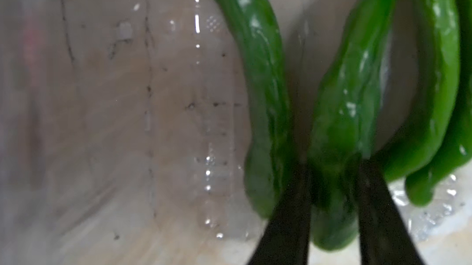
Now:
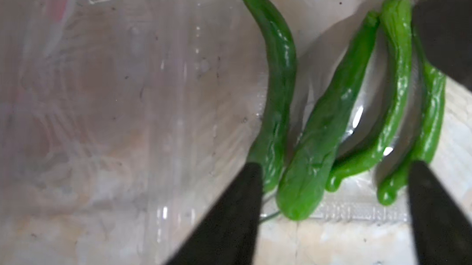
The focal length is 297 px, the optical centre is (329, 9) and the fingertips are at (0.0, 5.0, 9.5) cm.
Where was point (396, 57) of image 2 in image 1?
[429, 4]
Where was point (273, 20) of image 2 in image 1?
out of view
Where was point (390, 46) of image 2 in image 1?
out of view
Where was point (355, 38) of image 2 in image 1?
out of view
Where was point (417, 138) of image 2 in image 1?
[463, 113]
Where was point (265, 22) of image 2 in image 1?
out of view
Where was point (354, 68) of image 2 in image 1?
[370, 21]
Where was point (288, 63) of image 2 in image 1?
[260, 27]
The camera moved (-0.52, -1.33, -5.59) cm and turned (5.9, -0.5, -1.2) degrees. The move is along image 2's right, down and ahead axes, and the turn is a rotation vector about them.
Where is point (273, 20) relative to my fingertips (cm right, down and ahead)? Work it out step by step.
Match in image 1: out of view, so can't triangulate
Estimated depth ~ 14.3 cm
Right of the camera = (x - centre x) * depth / focal length = (273 - 329) * 14.3 / 297 = -2.7 cm
Down from the camera = (y - centre y) * depth / focal length = (20 - 9) * 14.3 / 297 = 0.5 cm
Offset = (right, down, depth) - fingertips = (-2.7, 0.5, 14.3) - (0.0, 5.0, 9.5) = (-2.7, -4.5, 4.8) cm
If I closed now, would that point be between the fingertips? no
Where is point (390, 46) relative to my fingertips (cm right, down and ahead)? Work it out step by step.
Match in image 1: out of view, so can't triangulate
Estimated depth ~ 14.9 cm
Right of the camera ~ 3.1 cm
Down from the camera ~ 1.7 cm
Offset = (right, down, depth) - fingertips = (3.1, 1.7, 14.9) - (0.0, 5.0, 9.5) = (3.1, -3.3, 5.4) cm
If I closed now, would that point be between the fingertips? no
